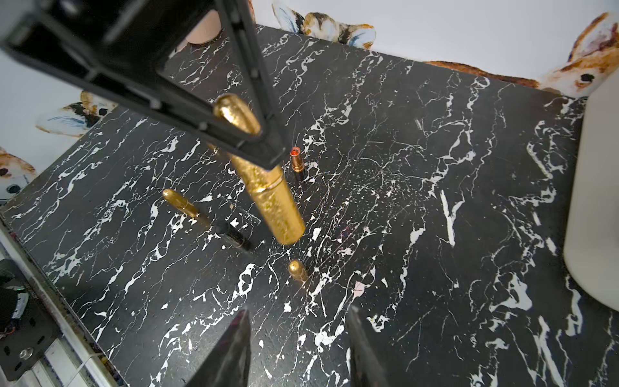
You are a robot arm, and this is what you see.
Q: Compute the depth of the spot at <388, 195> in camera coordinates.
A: 340mm
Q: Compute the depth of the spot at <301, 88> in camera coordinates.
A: 474mm
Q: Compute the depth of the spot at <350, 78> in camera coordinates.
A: 466mm
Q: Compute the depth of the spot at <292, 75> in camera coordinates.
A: 497mm
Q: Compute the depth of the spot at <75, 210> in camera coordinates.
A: 416mm
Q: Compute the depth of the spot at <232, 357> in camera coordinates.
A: 65mm
